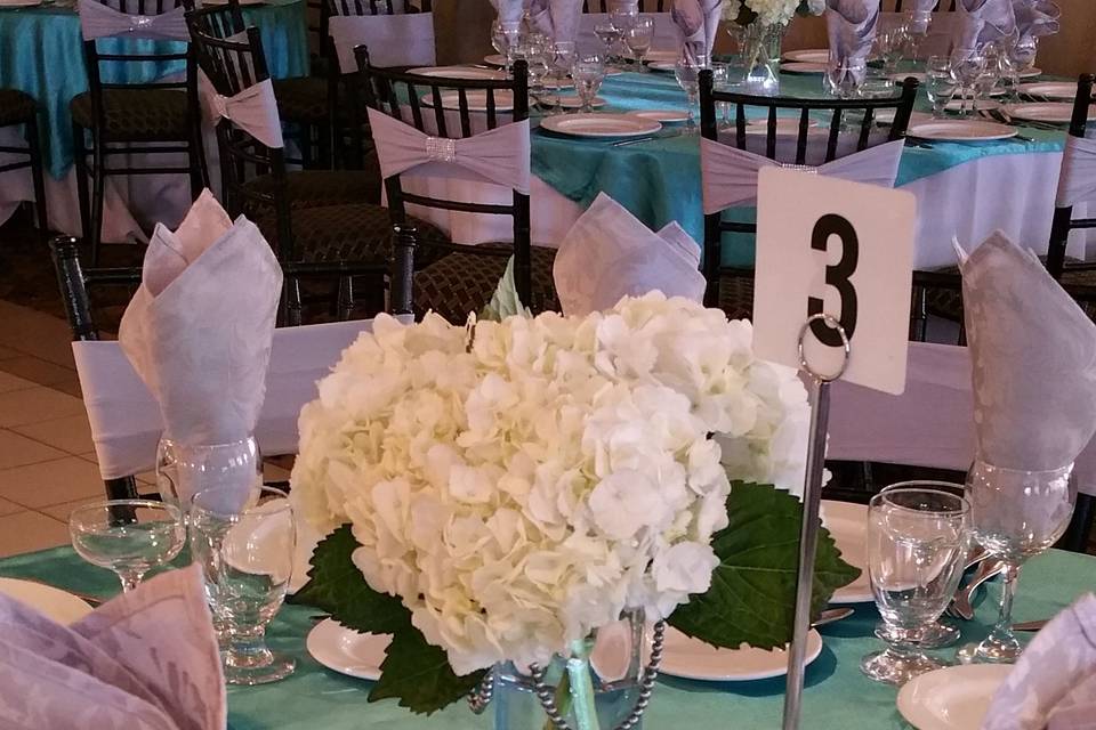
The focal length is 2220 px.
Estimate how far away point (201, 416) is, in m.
2.003
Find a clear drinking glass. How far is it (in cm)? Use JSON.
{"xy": [912, 572], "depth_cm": 185.8}
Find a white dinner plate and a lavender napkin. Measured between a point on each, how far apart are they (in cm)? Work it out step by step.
White dinner plate: at (726, 659), depth ≈ 186.1 cm
Lavender napkin: at (204, 325), depth ≈ 199.2 cm
Offset in the image plane ≈ 53.7 cm
Depth offset = 199.2 - 186.1 = 13.1 cm
Distance = √(offset in the image plane² + depth offset²) = √(53.7² + 13.1²) = 55.3 cm
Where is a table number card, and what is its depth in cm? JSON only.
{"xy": [833, 275], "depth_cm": 145.1}
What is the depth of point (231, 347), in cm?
201.2
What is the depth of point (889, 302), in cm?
142.3
